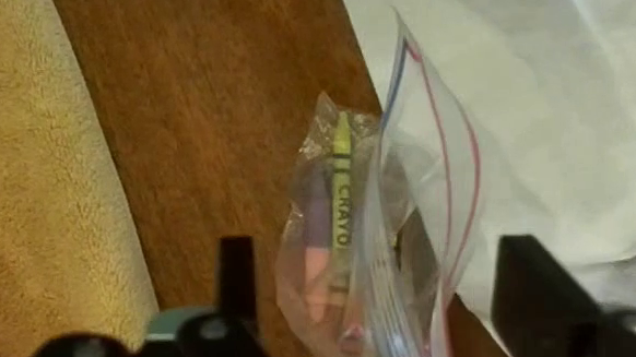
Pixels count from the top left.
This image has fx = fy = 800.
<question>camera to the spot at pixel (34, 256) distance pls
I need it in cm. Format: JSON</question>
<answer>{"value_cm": 35.9}</answer>
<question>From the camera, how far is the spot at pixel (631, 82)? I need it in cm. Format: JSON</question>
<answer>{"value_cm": 33.2}</answer>
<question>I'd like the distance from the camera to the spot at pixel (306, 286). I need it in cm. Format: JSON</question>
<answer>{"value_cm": 34.7}</answer>
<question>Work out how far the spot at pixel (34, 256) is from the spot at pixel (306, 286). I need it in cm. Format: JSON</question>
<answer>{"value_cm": 12.6}</answer>
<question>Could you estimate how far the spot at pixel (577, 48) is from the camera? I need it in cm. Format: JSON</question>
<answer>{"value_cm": 33.6}</answer>
